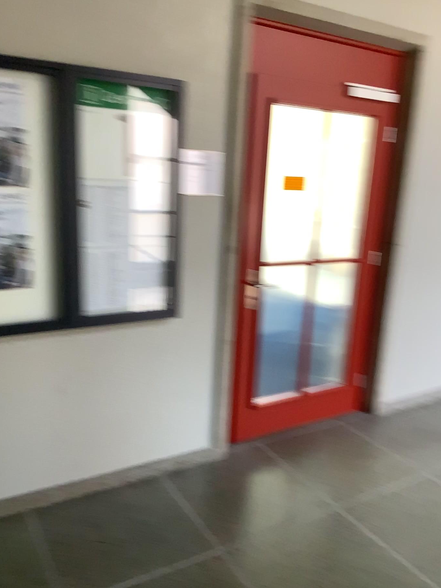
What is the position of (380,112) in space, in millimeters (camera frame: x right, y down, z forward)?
(997, -1132, 3222)

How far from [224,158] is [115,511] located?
71.8 inches

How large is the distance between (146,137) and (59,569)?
1.88 m

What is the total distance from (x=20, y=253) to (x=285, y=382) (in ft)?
6.33

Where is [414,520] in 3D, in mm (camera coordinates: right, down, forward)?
(945, 1108, 2523)

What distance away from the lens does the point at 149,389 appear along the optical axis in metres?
2.71

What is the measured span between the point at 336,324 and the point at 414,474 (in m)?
1.10

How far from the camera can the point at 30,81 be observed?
2.04 m

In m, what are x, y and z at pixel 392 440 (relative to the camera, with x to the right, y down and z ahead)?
(1.10, 0.94, 3.30)

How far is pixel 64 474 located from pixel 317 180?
210 centimetres

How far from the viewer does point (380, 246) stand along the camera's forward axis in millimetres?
3519

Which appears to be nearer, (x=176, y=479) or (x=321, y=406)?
(x=176, y=479)

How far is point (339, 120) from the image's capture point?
316cm

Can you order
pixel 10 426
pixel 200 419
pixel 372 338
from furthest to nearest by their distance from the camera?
pixel 372 338 → pixel 200 419 → pixel 10 426

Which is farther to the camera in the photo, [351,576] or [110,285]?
[110,285]

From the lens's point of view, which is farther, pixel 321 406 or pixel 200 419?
pixel 321 406

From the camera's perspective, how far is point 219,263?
2824mm

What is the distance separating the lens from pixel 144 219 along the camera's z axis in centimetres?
249

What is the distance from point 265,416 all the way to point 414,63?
236 centimetres

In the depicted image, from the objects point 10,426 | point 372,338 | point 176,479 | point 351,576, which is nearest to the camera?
point 351,576

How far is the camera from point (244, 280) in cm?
283

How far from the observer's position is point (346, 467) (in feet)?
9.63

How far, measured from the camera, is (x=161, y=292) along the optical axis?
104 inches
